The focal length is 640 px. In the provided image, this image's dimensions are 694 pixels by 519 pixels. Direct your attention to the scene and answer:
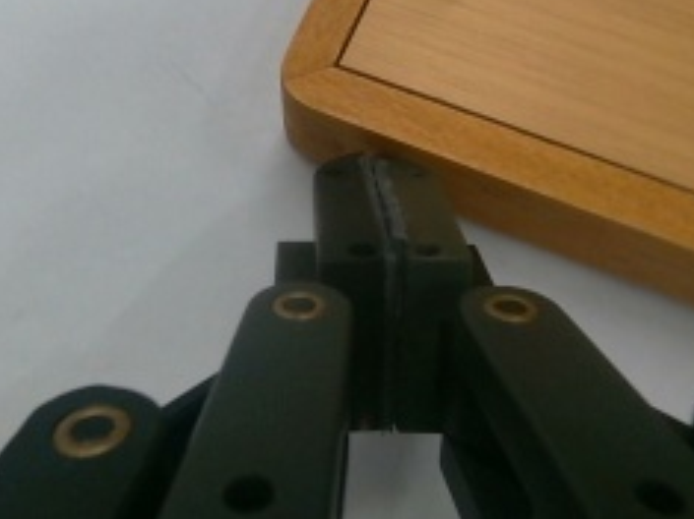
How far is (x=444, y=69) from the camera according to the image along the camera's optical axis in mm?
97

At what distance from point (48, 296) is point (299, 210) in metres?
0.046

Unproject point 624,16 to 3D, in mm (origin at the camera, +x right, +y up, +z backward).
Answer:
(44, 39, -101)

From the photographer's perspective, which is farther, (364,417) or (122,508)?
(364,417)

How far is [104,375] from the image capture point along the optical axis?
104 mm

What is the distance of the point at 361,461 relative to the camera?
4.04 inches

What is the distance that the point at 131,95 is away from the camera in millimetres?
121

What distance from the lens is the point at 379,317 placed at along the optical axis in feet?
0.264

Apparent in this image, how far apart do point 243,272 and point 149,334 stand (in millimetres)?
19

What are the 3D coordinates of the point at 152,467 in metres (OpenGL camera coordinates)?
(-0.017, -0.018, -0.057)

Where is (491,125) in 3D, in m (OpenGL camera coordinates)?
(0.021, 0.020, -0.095)

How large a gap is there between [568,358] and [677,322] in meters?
0.057

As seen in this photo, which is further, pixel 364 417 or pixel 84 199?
pixel 84 199

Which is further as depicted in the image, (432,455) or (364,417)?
(432,455)

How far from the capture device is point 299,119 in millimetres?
100

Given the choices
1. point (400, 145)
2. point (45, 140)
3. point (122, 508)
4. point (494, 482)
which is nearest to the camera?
point (122, 508)

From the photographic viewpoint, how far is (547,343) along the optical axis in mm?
69

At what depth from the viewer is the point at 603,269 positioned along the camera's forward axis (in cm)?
11.4

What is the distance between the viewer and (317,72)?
96 millimetres

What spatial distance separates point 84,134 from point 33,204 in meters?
0.016

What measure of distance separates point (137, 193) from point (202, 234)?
0.048ft

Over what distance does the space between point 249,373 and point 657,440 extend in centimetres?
3.7

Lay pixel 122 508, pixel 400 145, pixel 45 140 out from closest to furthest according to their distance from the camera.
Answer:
pixel 122 508
pixel 400 145
pixel 45 140
